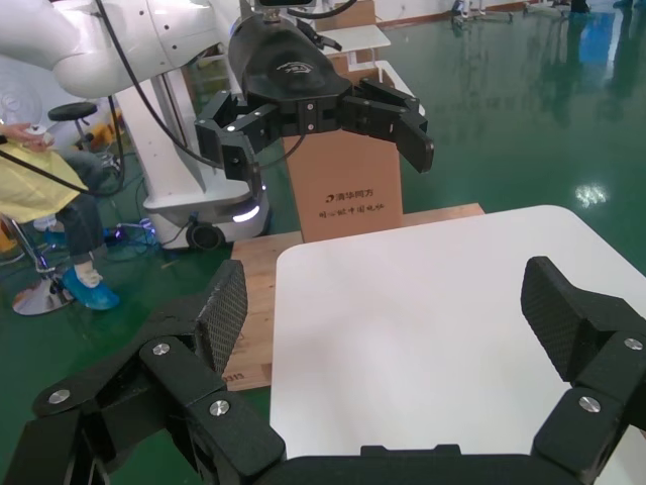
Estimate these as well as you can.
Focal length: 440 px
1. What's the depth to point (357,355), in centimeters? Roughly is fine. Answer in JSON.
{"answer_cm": 52}
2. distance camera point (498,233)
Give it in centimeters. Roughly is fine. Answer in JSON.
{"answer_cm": 66}
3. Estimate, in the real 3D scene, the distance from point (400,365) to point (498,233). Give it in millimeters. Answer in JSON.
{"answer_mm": 286}
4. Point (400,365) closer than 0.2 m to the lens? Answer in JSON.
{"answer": false}
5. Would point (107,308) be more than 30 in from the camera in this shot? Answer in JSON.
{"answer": true}
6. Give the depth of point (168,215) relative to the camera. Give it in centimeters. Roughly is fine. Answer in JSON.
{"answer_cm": 172}
